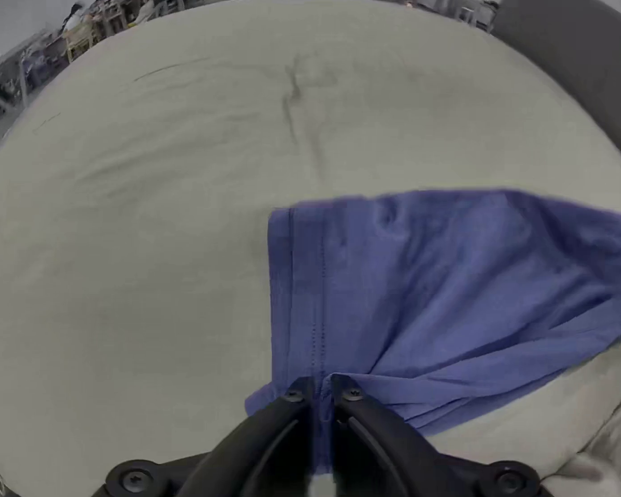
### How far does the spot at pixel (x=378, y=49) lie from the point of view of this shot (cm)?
about 35 centimetres

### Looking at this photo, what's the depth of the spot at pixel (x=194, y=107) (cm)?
about 24 centimetres

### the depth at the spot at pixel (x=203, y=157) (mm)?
about 202 millimetres

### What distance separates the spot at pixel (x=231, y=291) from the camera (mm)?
about 160 millimetres

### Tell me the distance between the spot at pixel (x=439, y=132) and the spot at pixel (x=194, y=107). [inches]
about 11 inches

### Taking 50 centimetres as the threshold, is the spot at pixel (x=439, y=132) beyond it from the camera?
no

